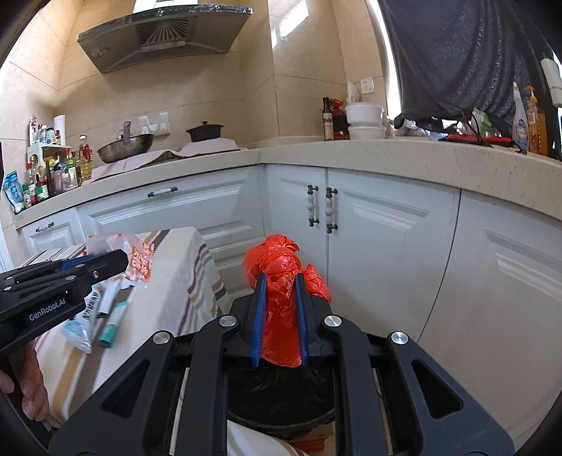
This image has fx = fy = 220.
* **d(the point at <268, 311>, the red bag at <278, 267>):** 1 inch
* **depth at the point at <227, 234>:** 35 inches
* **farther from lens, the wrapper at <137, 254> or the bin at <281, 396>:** the bin
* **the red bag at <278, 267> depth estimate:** 5 inches
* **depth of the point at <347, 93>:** 40 inches
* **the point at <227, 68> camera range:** 44 inches
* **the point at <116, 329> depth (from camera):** 7 inches
